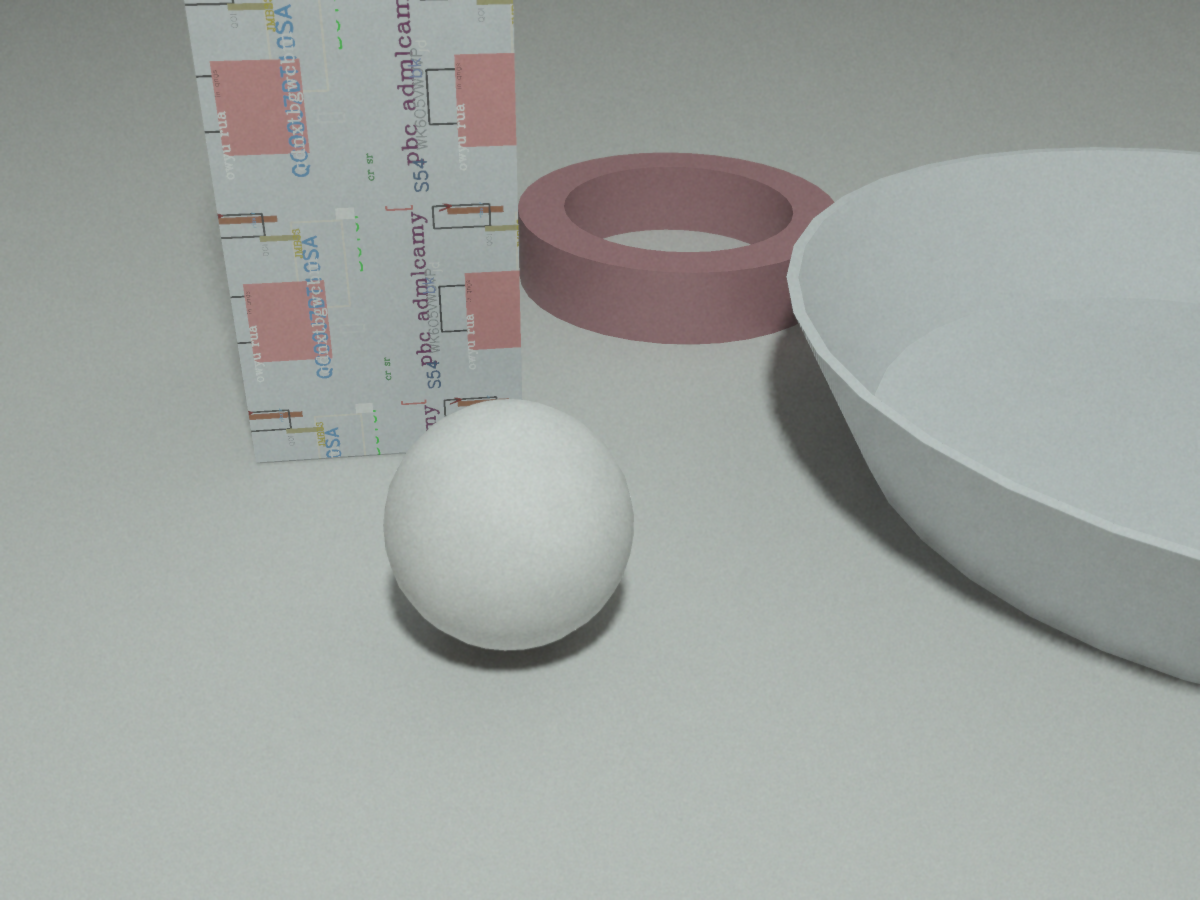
<question>From the camera's point of view, which is nearer: the point at column 691, row 245 or the ball at pixel column 508, row 524? Use a full sentence.</question>
<answer>Of the point at column 691, row 245 and the ball at pixel column 508, row 524, the shallower in depth is the ball at pixel column 508, row 524.</answer>
<question>Depth to the point at column 436, row 378, please. Use a full sentence.</question>
<answer>The depth of the point at column 436, row 378 is 32.7 centimeters.</answer>
<question>Depth estimate for the point at column 854, row 416, please. Use a full sentence.</question>
<answer>In camera coordinates, the point at column 854, row 416 has a depth of 29.6 centimeters.</answer>
<question>Checking: how far is the point at column 649, row 656 from my camera right now? Use a full sentence.</question>
<answer>Measured from the camera, the point at column 649, row 656 is 27.1 centimeters away.</answer>
